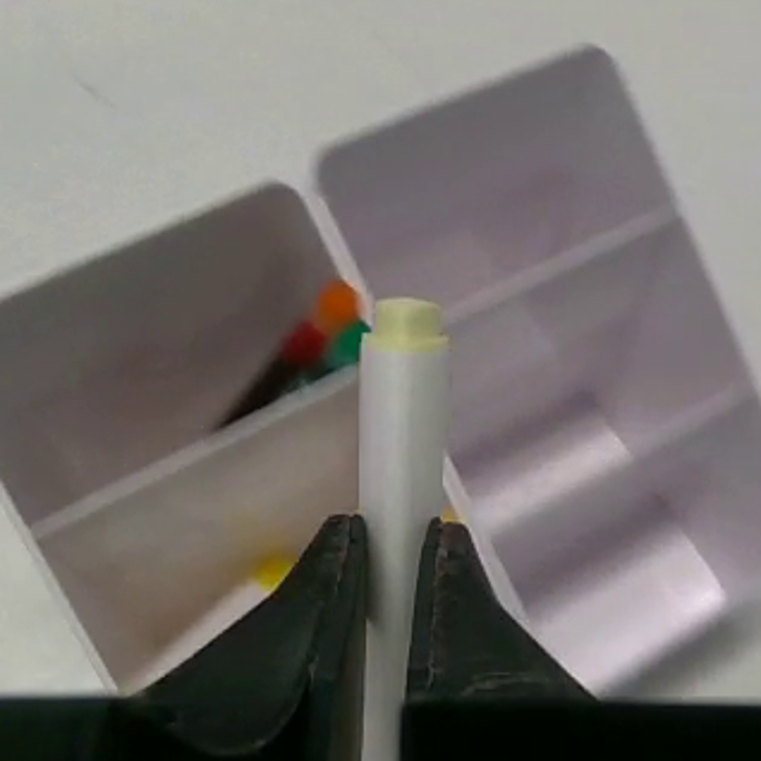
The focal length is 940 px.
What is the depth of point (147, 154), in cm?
39.9
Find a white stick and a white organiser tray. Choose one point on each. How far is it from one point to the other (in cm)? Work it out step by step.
White stick: at (408, 345), depth ≈ 15.0 cm
White organiser tray: at (104, 427), depth ≈ 26.9 cm
Difference in the image plane ≈ 9.1 cm
Depth difference = 26.9 - 15.0 = 11.9 cm
Distance = √(difference in the image plane² + depth difference²) = √(9.1² + 11.9²) = 15.0 cm
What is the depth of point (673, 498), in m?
0.341
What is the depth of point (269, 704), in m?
0.077
